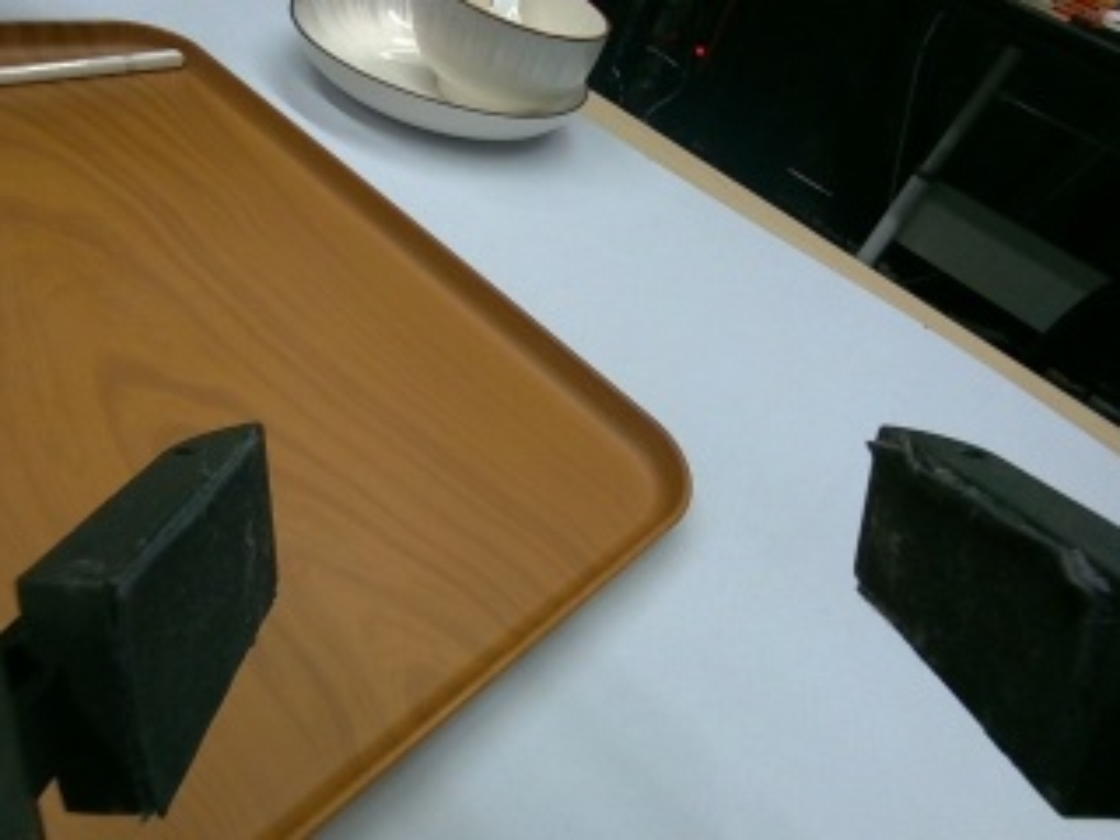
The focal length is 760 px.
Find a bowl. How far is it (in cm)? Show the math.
Pixel: (512, 50)
Opposite edges: (425, 56), (596, 56)
Size in the image = 596 - 425 = 171 px
Actual size ~ 9.4 cm
Depth = focal length * actual size / size in the image = 760 * 9.4 / 171 = 41.8 cm
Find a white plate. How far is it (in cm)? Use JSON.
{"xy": [358, 40], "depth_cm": 48.5}
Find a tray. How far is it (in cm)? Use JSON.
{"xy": [89, 271], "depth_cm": 26.7}
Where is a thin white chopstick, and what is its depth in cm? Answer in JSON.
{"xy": [162, 61], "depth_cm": 38.5}
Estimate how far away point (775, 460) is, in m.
0.306
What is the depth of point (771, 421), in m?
0.324
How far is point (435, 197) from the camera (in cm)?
38.1
